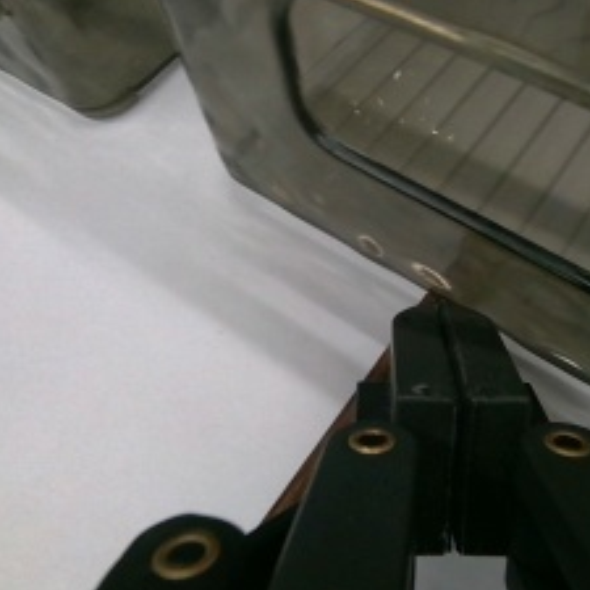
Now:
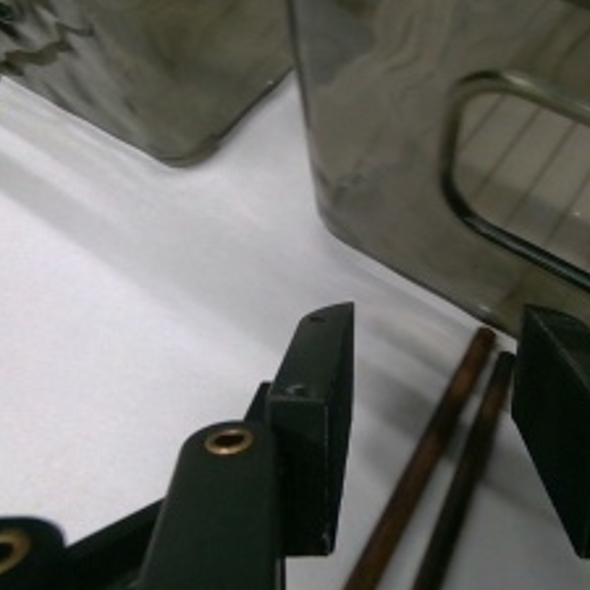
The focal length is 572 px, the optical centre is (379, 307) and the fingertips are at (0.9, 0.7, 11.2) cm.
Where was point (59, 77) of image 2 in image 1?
out of view
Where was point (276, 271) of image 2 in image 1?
[184, 216]
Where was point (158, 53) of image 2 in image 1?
out of view
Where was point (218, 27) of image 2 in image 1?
out of view
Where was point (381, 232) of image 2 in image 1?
[267, 169]
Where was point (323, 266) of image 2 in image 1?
[227, 210]
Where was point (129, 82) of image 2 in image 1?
[28, 24]
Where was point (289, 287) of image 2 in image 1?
[195, 231]
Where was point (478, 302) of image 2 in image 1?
[361, 238]
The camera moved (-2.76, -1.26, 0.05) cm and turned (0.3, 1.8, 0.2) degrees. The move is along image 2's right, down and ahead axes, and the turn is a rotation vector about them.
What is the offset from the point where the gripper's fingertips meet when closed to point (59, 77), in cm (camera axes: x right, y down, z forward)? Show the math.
In image 1: out of view, so can't triangulate
Depth: about 14.2 cm
Right of the camera = (x - centre x) * depth / focal length = (59 - 379) * 14.2 / 572 = -7.9 cm
Down from the camera = (y - centre y) * depth / focal length = (77 - 307) * 14.2 / 572 = -5.7 cm
Offset = (right, down, depth) - fingertips = (-7.9, -5.7, 14.2) - (0.9, 0.7, 11.2) = (-8.8, -6.4, 3.0) cm
Would closing now pinch that exact spot? no
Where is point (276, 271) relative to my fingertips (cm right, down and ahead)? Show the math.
In image 1: (184, 216)
Lens distortion: small
Corrected for the turn = (184, 216) rotated by (-0.3, -1.8, -0.2) degrees = (164, 219)
Disparity in x = 164 - 276 = -112 px
Pixels from centre = 164 - 379 = -215 px
Depth = (focal length * move right - pixels from centre * move ahead) / disparity = (572 * (-2.76) - (-215) * 0.05) / (-112) = (-1578.72 - (-10.75)) / (-112) = -1567.97 / (-112) = 14.0 cm
Right of the camera = (x - centre x) * depth / focal length = (276 - 379) * 14.0 / 572 = -2.5 cm
Down from the camera = (y - centre y) * depth / focal length = (271 - 307) * 14.0 / 572 = -0.9 cm
Offset = (right, down, depth) - fingertips = (-2.5, -0.9, 14.0) - (0.9, 0.7, 11.2) = (-3.4, -1.6, 2.8) cm
Would closing now pinch that exact spot? no
